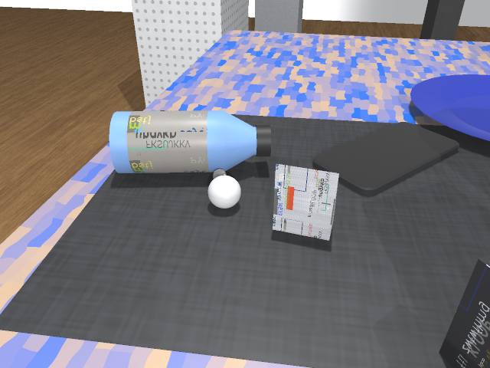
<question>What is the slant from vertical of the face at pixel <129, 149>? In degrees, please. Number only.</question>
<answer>14</answer>
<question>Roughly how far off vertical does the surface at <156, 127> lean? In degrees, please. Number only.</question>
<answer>54</answer>
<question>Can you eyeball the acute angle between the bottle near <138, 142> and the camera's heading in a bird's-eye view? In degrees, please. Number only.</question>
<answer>88</answer>
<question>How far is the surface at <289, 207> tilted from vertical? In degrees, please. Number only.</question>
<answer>0</answer>
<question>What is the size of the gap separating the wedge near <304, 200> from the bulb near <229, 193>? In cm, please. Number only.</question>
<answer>3</answer>
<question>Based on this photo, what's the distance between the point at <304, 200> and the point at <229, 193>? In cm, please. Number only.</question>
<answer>6</answer>
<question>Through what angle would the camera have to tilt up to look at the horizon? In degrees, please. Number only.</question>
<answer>33</answer>
